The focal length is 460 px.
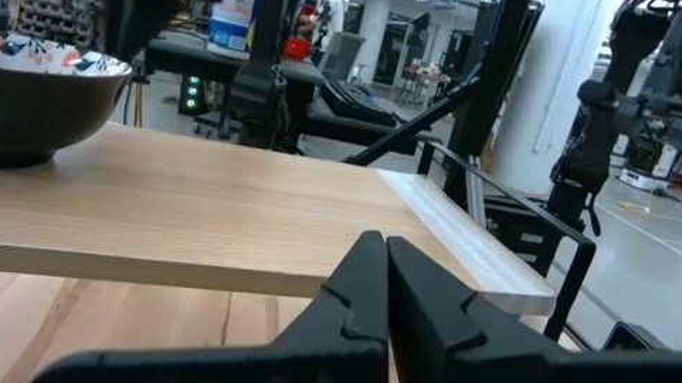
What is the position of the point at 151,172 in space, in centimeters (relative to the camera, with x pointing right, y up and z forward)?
(-11.3, 1.2, 27.4)

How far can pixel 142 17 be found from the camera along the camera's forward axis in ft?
1.389

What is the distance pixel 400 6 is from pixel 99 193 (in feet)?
11.654

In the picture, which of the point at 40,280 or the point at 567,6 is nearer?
the point at 40,280

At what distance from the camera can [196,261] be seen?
0.647ft

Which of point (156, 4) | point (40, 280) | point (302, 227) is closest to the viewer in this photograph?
point (302, 227)

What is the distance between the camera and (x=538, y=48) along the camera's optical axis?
2.445m

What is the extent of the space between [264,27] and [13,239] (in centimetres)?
54.7

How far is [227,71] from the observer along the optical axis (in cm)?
91.3

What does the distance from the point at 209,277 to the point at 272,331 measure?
0.696ft

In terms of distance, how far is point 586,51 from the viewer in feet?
7.794

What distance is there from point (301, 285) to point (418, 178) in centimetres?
21.9

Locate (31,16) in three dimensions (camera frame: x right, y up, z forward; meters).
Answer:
(-2.161, 1.225, 3.164)

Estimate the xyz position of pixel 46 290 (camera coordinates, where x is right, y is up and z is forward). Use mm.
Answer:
(-232, -77, 365)

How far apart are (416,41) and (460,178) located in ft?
9.815

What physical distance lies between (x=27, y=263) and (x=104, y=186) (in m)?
0.068

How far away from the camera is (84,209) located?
0.214 m

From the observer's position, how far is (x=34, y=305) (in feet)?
1.136

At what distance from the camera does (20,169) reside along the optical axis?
0.778ft

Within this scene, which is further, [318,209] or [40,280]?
[40,280]

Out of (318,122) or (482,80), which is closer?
(482,80)

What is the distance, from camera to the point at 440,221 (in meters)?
0.314

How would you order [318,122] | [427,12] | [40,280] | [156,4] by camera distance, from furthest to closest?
[427,12], [318,122], [156,4], [40,280]
